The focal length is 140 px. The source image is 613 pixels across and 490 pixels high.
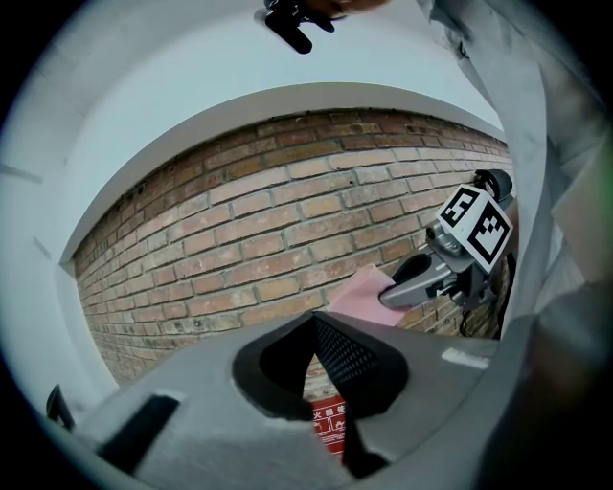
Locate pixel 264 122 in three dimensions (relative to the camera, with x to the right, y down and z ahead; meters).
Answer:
(-0.141, -0.395, 0.376)

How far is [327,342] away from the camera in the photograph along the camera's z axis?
0.086m

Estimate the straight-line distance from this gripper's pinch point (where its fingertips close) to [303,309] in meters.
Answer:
0.286

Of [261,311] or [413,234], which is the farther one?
[413,234]

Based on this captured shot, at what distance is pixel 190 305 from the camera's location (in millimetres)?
348

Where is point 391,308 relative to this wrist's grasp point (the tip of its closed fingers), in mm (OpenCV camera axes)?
(110, 40, 69)

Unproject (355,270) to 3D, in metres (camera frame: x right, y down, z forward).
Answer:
(0.129, 0.074, 0.377)

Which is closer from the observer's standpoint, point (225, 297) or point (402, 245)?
point (225, 297)

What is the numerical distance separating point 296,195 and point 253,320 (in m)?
0.363

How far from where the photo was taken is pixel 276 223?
0.370 meters

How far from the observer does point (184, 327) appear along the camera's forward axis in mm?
343

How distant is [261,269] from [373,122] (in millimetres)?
607

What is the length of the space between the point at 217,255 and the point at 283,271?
0.191 metres

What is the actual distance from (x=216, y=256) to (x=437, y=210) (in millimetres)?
721

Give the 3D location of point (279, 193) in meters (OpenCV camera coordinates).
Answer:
(-0.079, -0.134, 0.374)

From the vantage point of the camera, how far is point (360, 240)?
38.1cm

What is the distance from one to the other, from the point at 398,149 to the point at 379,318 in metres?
0.528

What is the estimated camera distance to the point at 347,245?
0.378 metres

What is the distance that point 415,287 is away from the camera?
0.150m

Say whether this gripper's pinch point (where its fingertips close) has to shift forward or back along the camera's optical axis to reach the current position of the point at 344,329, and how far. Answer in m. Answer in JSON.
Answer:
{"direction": "back", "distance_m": 0.034}

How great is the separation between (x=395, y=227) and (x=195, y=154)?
26.65 inches

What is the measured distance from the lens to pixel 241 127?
0.370 meters

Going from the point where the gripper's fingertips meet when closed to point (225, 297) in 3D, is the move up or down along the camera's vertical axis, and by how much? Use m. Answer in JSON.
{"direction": "down", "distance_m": 0.098}

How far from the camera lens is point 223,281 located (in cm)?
35.8
